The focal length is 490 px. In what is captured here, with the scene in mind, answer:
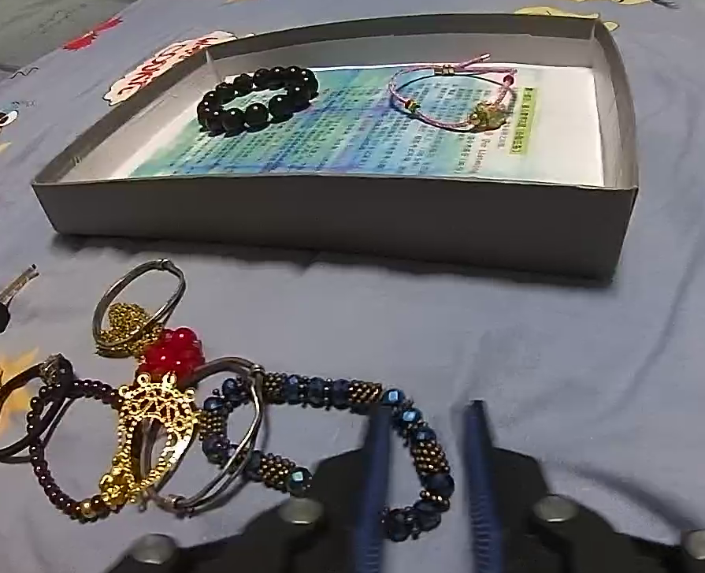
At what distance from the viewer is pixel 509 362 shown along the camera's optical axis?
0.127m

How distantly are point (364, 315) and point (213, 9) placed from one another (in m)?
0.651

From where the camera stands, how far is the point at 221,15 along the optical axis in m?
0.560

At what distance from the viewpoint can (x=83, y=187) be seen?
0.205m

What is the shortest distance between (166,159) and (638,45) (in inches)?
13.26

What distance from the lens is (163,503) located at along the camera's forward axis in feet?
0.389

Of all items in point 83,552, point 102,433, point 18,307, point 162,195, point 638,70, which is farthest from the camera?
point 638,70

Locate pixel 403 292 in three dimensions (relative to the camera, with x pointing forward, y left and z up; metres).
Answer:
(0.154, -0.016, -0.002)

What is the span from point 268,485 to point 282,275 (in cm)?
7.9

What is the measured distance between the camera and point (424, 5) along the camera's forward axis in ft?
1.365

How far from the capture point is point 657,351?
0.386 feet

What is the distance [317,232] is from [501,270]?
6.5 centimetres

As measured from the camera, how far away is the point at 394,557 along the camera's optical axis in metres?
0.099

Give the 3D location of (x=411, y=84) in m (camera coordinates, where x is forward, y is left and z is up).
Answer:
(0.275, -0.033, 0.122)

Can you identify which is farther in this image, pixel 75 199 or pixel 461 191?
pixel 75 199

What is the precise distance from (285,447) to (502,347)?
6.6 cm

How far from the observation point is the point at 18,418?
162mm

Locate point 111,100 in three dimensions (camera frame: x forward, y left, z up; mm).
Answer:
(407, 240, 179)

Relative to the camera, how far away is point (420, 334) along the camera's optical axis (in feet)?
0.462

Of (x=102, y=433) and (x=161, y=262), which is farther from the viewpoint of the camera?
(x=161, y=262)

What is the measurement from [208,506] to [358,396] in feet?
0.169

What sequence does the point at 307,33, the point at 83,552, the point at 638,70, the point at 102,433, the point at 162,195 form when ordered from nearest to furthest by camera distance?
the point at 83,552 → the point at 102,433 → the point at 162,195 → the point at 638,70 → the point at 307,33

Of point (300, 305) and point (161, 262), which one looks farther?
point (161, 262)
